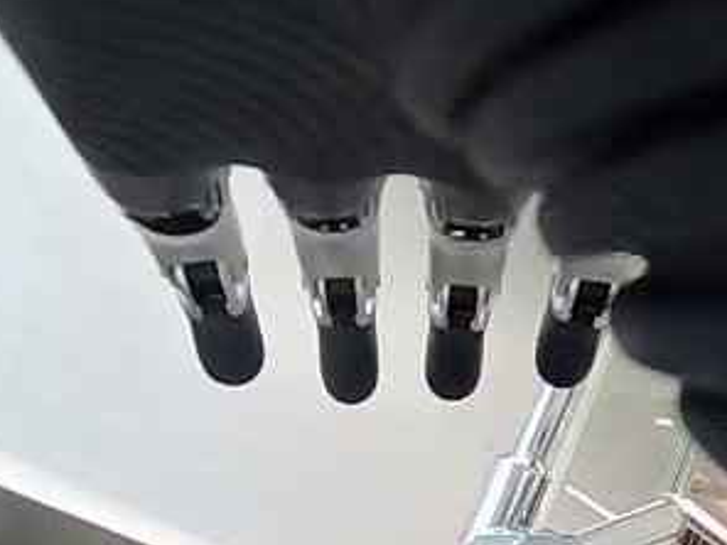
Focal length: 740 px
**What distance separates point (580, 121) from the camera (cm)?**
6.9 cm.

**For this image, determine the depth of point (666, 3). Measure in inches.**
2.3 in.

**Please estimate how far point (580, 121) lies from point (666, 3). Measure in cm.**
1.3 cm.

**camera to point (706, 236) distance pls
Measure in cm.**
6.6 cm.

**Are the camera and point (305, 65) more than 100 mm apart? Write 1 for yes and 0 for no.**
0

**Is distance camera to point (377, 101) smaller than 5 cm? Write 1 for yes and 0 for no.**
0

